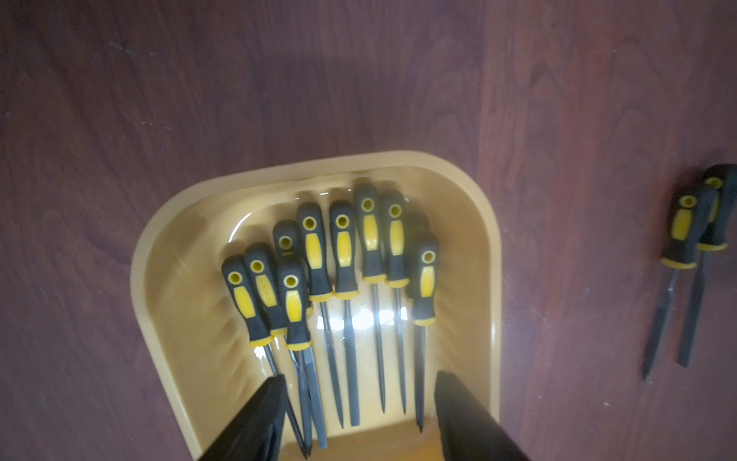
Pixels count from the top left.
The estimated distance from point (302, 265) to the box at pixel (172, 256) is 2.6 in.
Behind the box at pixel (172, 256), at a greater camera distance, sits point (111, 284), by 2.2 in.
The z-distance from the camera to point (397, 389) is 8.6 in.
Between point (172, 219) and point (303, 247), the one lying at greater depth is point (303, 247).
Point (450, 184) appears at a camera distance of 4.6 in.
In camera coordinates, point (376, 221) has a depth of 6.6 in.
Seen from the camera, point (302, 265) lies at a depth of 6.3 in.
